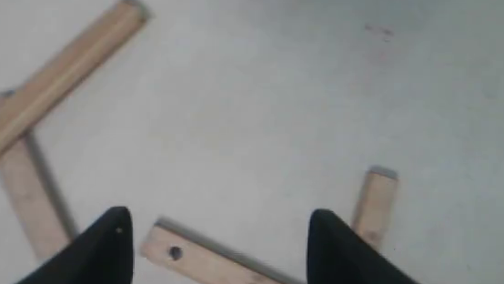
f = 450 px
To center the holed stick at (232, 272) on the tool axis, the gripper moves 1 cm to the right and 9 cm down.
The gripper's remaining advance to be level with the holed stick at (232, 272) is 10 cm.
